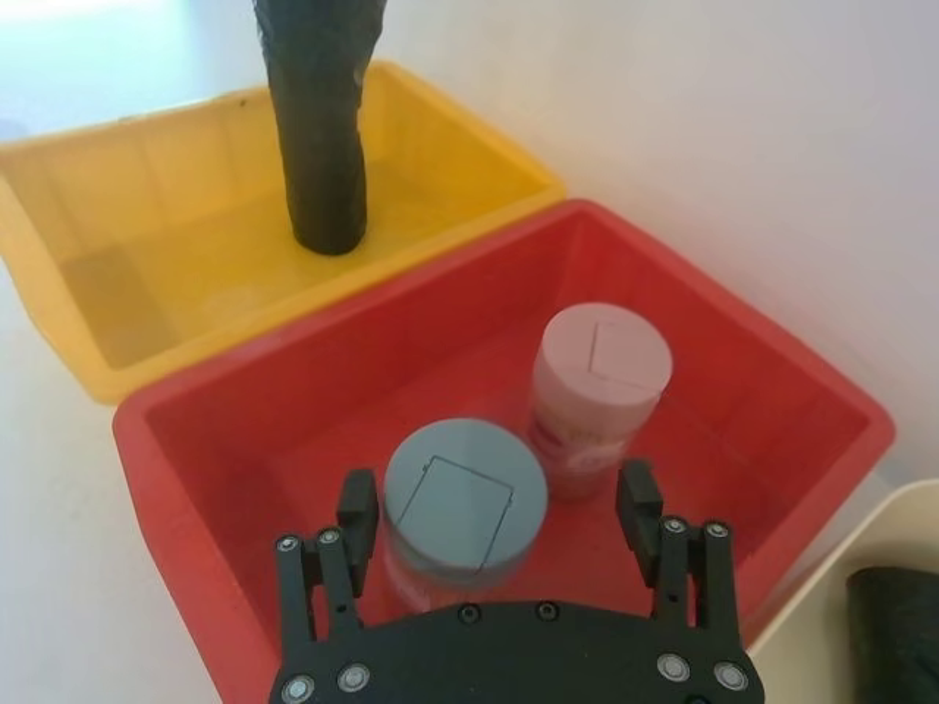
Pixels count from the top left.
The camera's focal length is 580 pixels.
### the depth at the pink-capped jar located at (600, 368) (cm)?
20.8 cm.

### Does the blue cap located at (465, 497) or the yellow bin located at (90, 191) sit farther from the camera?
The yellow bin.

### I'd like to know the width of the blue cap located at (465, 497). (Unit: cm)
4.7 cm.

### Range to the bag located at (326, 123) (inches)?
10.9 in.

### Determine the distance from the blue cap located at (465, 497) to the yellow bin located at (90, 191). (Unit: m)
0.275 m.

